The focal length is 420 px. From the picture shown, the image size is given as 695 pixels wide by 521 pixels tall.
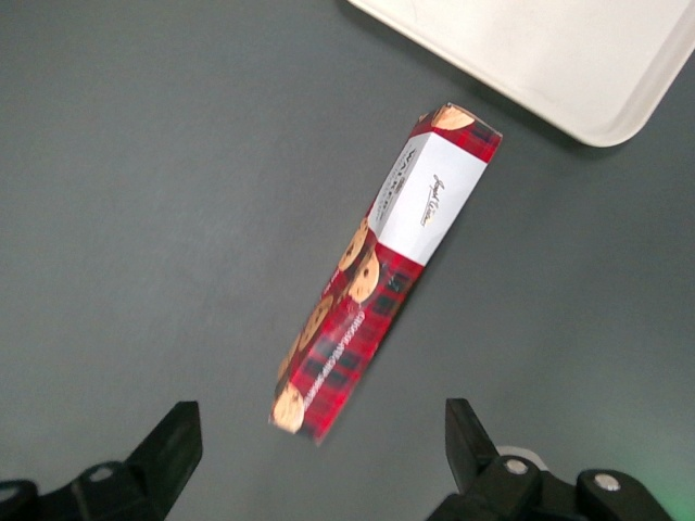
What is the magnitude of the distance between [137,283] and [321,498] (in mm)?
282

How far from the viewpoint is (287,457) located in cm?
42.1

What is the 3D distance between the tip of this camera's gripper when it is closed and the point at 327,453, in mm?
290

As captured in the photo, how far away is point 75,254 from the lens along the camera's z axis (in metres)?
0.381

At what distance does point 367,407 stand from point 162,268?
23.4cm

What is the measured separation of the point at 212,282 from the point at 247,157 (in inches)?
4.63

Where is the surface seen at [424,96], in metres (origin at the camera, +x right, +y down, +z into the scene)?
(0.062, -0.144, 0.356)

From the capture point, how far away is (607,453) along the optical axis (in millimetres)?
426

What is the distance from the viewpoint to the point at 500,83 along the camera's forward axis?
34.6cm

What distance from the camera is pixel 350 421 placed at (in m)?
0.413

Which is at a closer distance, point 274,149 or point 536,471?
point 536,471

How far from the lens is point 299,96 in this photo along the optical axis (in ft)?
1.171

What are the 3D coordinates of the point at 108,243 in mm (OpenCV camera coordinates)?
(-220, -20, 379)

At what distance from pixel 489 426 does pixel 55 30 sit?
1.719 feet

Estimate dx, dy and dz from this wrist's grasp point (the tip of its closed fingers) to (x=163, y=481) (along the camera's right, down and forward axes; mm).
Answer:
(-41, 9, -44)

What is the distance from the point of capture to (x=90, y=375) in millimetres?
402

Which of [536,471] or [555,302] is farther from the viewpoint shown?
[555,302]

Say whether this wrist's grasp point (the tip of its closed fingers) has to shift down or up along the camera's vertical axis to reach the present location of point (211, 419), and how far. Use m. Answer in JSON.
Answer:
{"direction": "down", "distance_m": 0.097}

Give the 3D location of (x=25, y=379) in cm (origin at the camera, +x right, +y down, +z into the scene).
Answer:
(-31.2, 10.9, 40.2)

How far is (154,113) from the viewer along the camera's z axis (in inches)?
14.09

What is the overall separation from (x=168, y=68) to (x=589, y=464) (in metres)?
0.547

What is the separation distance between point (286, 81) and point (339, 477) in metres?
0.379

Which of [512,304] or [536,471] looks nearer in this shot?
[536,471]

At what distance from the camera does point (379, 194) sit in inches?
14.09

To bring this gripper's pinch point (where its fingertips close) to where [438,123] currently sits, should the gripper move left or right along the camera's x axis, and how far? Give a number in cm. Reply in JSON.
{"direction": "right", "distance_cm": 7.2}
